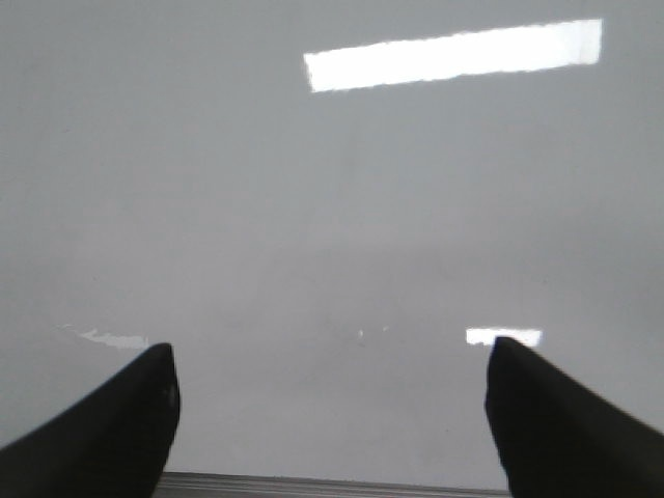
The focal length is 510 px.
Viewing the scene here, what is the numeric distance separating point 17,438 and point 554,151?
42.2 cm

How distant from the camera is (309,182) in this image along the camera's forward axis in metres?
0.35

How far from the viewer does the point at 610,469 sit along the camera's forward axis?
6.9 cm

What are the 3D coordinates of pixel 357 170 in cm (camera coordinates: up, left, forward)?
(4.6, -1.4, 34.4)

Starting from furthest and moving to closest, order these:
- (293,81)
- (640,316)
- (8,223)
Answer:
1. (8,223)
2. (293,81)
3. (640,316)

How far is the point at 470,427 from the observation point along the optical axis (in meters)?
0.32

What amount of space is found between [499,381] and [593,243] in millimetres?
244

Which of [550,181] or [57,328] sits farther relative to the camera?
[57,328]

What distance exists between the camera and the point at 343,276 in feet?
1.12

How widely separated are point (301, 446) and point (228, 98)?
0.24 meters

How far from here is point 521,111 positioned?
32.7cm

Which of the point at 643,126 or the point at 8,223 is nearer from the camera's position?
the point at 643,126

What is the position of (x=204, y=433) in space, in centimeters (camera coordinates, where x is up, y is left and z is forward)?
(-13.3, 9.0, 34.9)

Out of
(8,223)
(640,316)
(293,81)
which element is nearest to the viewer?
(640,316)

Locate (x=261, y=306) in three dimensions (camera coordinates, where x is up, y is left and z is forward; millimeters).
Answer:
(-47, 51, 349)

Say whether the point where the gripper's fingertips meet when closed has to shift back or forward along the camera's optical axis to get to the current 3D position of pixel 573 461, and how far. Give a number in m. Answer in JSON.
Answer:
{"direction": "back", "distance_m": 0.038}

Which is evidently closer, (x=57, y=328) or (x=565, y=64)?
(x=565, y=64)

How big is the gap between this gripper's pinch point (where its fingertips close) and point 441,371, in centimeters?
22.6

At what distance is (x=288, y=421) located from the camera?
0.34 meters

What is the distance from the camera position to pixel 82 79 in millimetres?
386

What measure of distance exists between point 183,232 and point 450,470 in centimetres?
23.8

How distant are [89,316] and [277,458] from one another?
0.17m

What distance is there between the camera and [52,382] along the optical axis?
37.0cm

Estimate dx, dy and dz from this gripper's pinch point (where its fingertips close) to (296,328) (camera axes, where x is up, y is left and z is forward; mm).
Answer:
(-29, 28, 226)

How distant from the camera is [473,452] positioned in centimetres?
32.0

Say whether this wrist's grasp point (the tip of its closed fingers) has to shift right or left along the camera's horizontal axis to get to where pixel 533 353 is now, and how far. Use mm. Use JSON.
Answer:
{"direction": "right", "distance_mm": 40}

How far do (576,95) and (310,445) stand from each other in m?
0.28
